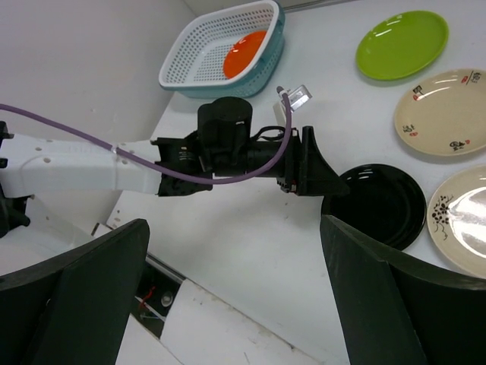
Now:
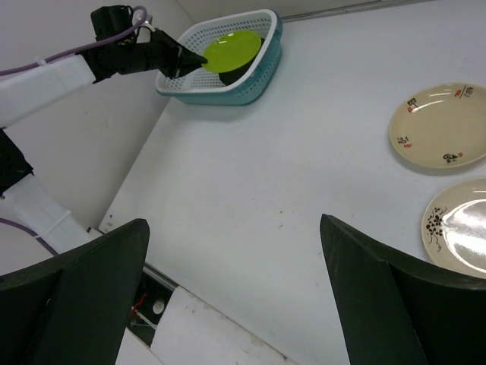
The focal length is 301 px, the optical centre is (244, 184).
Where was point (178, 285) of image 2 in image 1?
[185, 278]
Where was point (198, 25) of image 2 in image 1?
[200, 18]
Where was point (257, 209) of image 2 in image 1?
[263, 201]
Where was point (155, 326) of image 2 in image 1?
[164, 318]
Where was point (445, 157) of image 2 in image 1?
[451, 144]
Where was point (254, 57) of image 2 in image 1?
[257, 49]
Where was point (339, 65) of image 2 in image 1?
[342, 54]
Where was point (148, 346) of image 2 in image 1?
[158, 337]
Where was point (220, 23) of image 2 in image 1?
[222, 15]
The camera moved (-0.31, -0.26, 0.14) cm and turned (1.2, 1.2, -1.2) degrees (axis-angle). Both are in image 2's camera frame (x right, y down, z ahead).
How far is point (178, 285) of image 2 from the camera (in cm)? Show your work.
In image 1: (185, 278)
Lens distortion: small
With the camera's turn undone = (185, 278) rotated by (-1.2, -1.2, 1.2) degrees = (176, 284)
Disparity in x = 176 - 178 = -2 px, too small to triangulate
Estimated depth ≈ 60.1 cm
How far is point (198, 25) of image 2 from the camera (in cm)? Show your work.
In image 1: (200, 18)
Lens distortion: small
With the camera's turn undone = (200, 18) rotated by (-1.2, -1.2, 1.2) degrees = (197, 25)
Disparity in x = 197 - 198 = -1 px, too small to triangulate
Estimated depth ≈ 84.9 cm
